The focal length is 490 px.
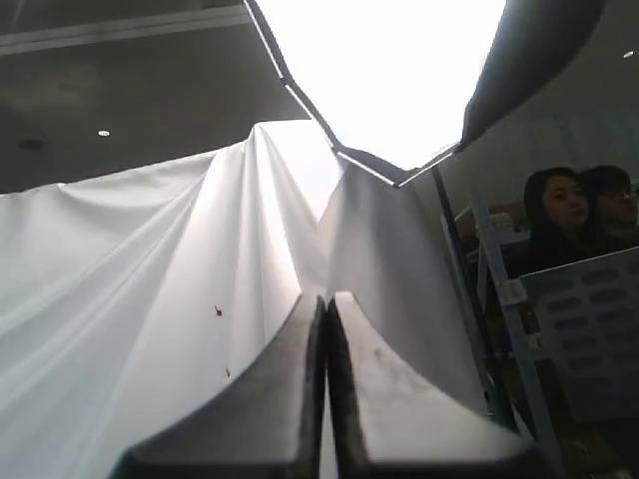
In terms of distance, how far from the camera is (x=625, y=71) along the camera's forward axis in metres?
3.603

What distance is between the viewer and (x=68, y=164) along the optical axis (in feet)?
12.822

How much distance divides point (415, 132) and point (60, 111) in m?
3.430

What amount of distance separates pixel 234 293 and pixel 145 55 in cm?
268.5

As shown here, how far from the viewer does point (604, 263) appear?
0.886 metres

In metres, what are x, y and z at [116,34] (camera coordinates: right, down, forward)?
(-1.236, -1.133, 3.039)

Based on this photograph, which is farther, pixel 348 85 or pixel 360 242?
pixel 360 242

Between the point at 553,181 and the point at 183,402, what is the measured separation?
1.459 meters

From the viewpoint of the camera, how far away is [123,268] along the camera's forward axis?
3.348ft

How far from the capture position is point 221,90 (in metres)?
3.393

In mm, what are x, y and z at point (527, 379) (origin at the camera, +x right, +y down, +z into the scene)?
(1108, 850, 2630)

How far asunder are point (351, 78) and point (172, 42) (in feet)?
8.747

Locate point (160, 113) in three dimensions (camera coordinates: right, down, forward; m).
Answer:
(-1.130, -0.759, 3.534)

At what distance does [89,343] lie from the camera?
0.931 metres

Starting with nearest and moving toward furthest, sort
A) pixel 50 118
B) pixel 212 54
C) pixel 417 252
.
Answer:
1. pixel 417 252
2. pixel 212 54
3. pixel 50 118

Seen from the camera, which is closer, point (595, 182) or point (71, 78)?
point (595, 182)

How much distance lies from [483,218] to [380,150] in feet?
7.425

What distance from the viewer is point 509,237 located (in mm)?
2901

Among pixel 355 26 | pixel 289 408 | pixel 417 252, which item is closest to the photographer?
pixel 289 408

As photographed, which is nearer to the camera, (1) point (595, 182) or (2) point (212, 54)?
(1) point (595, 182)

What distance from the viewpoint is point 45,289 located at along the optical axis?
3.322 feet

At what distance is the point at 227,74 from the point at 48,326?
102.78 inches

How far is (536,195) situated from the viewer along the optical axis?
1793 millimetres
